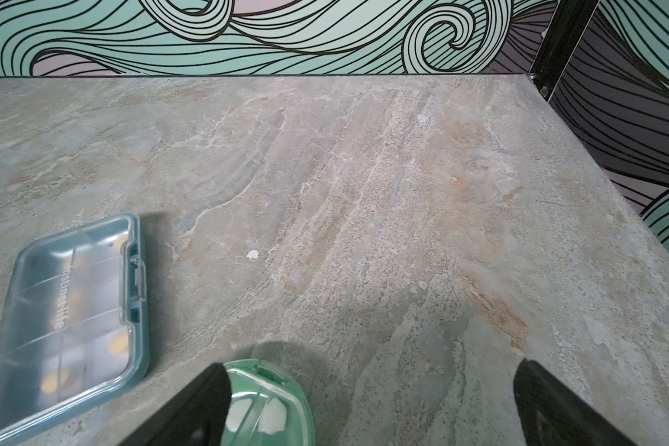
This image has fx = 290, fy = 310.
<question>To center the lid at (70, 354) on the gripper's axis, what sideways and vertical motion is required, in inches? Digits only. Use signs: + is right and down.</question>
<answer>[-6.6, 2.1]</answer>
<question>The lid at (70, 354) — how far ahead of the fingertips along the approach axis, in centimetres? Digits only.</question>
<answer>5.0</answer>
